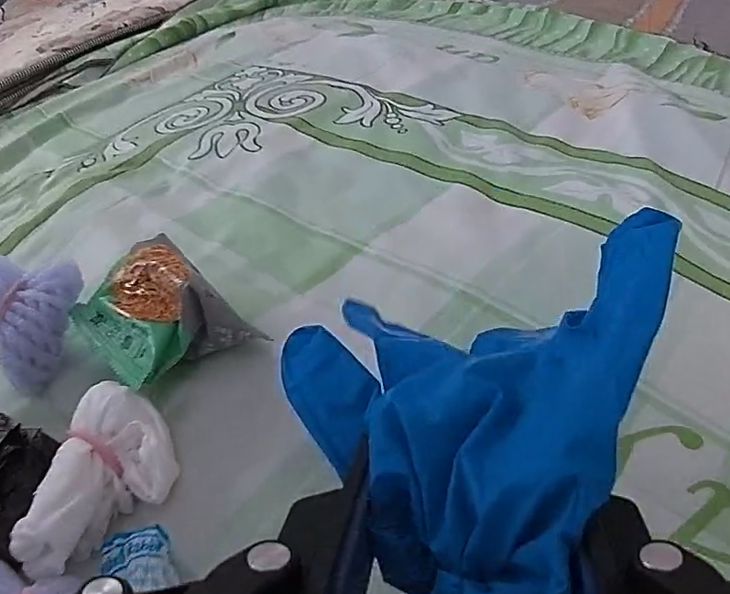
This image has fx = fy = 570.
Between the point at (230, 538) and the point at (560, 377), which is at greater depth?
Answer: The point at (230, 538)
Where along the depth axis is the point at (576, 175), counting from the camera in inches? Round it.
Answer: 13 inches
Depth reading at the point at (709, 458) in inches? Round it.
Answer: 7 inches
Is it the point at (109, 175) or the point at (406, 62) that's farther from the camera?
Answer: The point at (406, 62)
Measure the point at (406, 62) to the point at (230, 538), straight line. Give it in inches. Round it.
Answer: 18 inches
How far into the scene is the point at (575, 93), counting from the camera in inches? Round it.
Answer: 17 inches
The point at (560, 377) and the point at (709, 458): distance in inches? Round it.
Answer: 5 inches
